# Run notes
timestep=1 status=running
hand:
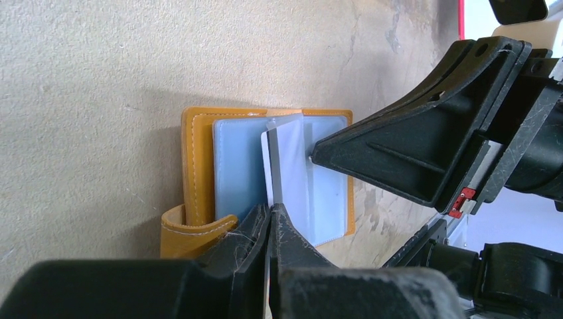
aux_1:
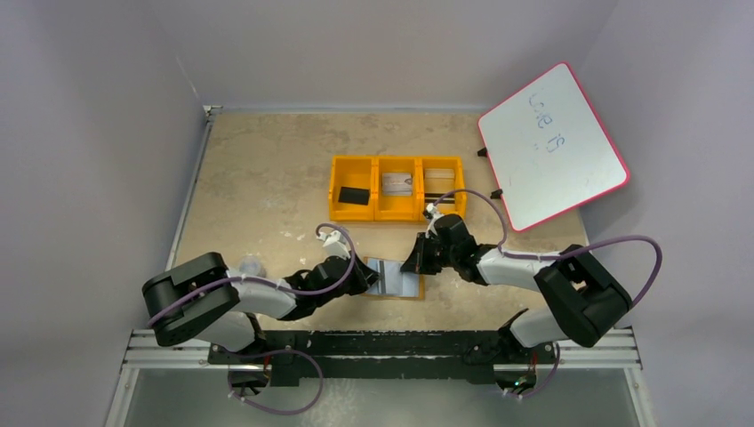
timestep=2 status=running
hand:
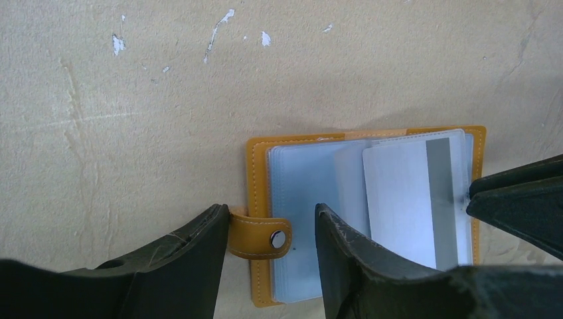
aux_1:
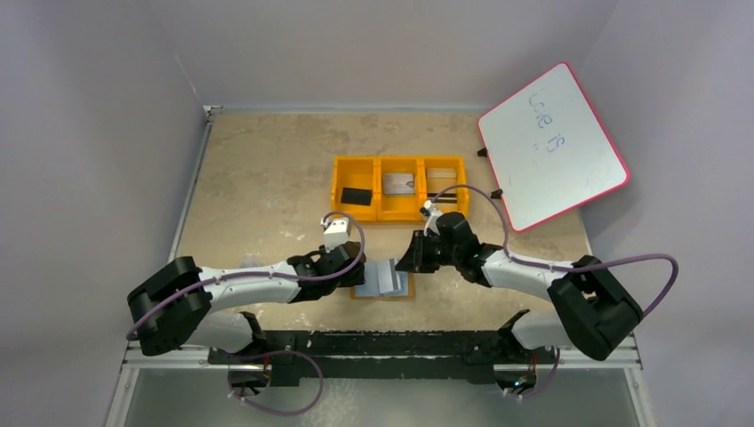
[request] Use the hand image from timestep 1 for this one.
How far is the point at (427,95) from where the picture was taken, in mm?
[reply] About 168 millimeters
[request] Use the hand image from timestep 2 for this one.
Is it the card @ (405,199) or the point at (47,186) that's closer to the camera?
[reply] The point at (47,186)
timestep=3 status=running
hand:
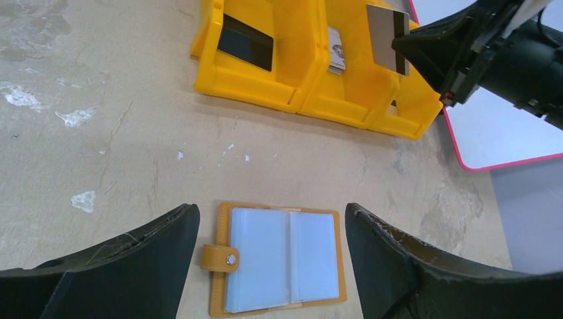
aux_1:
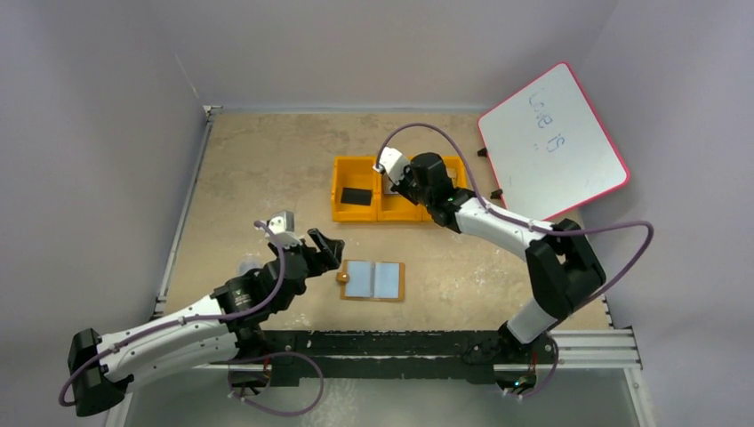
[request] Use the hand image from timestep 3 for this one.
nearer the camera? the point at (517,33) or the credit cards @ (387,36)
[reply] The point at (517,33)
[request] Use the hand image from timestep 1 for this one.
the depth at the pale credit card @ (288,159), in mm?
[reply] About 162 millimeters
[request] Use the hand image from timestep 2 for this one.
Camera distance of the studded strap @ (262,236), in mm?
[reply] About 143 millimeters
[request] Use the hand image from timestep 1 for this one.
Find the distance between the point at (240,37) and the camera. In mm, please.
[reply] About 154 millimeters
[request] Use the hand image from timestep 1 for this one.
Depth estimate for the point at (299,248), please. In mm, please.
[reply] About 86 millimeters
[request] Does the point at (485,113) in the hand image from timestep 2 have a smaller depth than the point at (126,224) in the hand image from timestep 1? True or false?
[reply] False
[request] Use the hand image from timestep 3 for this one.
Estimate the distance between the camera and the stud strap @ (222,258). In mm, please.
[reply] About 248 millimeters
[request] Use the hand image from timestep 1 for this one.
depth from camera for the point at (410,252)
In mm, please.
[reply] About 372 millimeters
